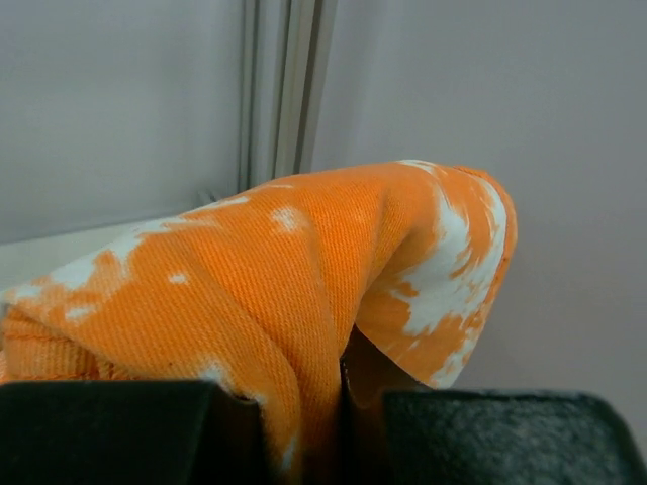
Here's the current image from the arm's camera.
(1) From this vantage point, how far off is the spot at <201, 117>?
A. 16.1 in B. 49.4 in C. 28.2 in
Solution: C
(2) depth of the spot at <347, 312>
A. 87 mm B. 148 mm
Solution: A
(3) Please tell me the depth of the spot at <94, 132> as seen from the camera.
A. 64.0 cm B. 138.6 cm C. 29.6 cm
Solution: A
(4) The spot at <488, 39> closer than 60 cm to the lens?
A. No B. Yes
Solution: B
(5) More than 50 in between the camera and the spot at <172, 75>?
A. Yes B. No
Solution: B
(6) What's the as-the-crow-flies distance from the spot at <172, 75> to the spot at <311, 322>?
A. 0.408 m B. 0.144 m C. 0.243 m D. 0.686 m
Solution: D
